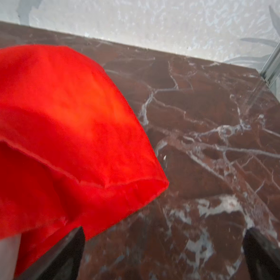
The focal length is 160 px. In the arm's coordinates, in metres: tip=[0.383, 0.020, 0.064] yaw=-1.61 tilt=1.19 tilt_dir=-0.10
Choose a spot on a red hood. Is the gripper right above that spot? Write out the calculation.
Red hood: pixel (42, 127)
Going straight down, the gripper lands at: (149, 254)
Gap right in the image ≈ -0.098 m
Gap up in the image ≈ 0.073 m
Image right, in the arm's axes = (cos(yaw), sin(yaw)) = (cos(-1.61), sin(-1.61)) = (-0.039, -0.999)
Image up, in the arm's axes = (-sin(yaw), cos(yaw)) = (0.999, -0.039)
Move = gap right * image right + gap up * image up = -0.098 * (-0.039, -0.999) + 0.073 * (0.999, -0.039) = (0.077, 0.095) m
Target = tip + move = (0.383, 0.020) + (0.077, 0.095) = (0.460, 0.115) m
Distance to move = sqrt(0.077^2 + 0.095^2) = 0.122 m
Lined up (within 0.02 m)? 0.122 >= 0.02, so no
